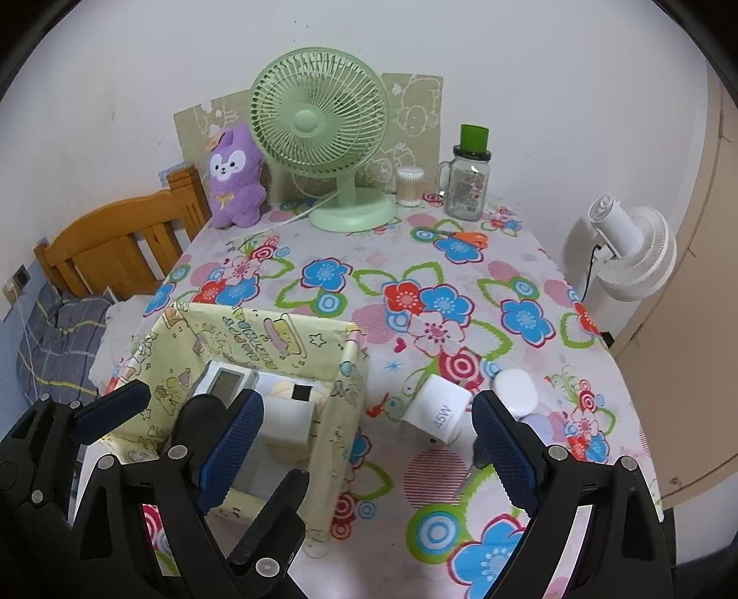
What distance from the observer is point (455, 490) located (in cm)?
20.3

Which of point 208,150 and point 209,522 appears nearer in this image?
point 209,522

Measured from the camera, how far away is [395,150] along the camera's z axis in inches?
21.22

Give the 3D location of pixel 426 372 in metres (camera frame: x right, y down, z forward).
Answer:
(0.063, 0.059, 0.289)

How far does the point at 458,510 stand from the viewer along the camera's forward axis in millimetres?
190

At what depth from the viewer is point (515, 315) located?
1.106 ft

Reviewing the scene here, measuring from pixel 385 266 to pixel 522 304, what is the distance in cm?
20.6

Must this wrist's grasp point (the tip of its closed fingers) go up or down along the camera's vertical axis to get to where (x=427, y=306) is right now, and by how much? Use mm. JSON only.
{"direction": "up", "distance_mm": 48}

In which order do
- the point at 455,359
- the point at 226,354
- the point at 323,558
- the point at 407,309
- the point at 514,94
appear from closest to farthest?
the point at 323,558
the point at 226,354
the point at 455,359
the point at 407,309
the point at 514,94

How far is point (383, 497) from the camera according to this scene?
20.4 centimetres

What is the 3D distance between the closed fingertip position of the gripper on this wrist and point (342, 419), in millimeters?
51

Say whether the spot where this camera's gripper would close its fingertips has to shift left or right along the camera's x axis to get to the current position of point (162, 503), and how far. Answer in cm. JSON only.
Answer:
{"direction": "left", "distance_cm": 5.2}

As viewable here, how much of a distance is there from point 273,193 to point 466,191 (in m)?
0.425

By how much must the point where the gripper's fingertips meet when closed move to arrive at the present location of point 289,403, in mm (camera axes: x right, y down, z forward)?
(-65, 37, 93)

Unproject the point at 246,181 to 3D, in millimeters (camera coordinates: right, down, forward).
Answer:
(-238, -268, 485)

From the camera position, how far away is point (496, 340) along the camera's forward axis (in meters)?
0.311

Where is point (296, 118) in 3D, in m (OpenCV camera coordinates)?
(-0.094, -0.267, 0.308)

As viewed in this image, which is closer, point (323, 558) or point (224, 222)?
point (323, 558)

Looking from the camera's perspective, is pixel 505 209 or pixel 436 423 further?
pixel 505 209

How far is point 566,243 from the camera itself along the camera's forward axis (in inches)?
27.38

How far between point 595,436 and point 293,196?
27.82 inches

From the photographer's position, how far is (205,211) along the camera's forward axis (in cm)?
58.2

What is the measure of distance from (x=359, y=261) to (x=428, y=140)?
0.342 m

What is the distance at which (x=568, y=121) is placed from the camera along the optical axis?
0.433 meters

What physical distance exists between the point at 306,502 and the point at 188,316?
212 millimetres

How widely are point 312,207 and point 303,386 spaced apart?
433mm

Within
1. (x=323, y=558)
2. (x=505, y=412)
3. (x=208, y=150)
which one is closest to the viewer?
(x=505, y=412)
